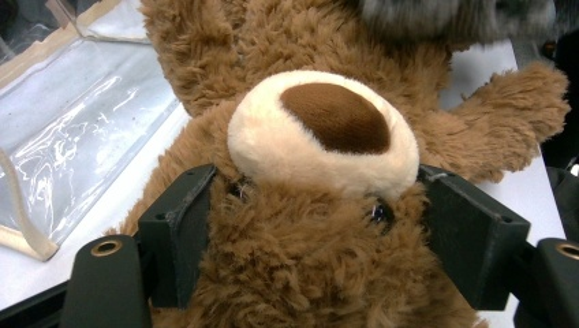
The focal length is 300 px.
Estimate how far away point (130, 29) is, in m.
0.362
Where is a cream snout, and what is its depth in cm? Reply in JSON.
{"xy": [290, 156], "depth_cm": 8.5}
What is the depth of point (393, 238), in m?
0.086
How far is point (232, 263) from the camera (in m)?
0.082
